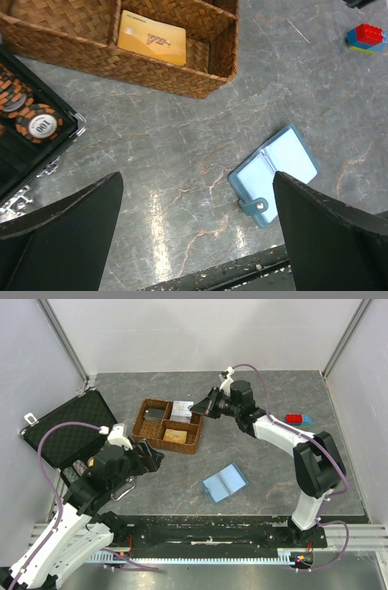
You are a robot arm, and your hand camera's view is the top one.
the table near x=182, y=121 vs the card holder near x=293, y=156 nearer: the table
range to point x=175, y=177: 35.9 cm
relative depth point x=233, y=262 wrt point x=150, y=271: 5.3 cm
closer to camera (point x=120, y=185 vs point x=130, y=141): point x=120, y=185
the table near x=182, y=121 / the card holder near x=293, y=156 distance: 19.9 cm
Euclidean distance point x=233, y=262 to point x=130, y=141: 22.8 cm
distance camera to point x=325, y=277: 8.7 cm
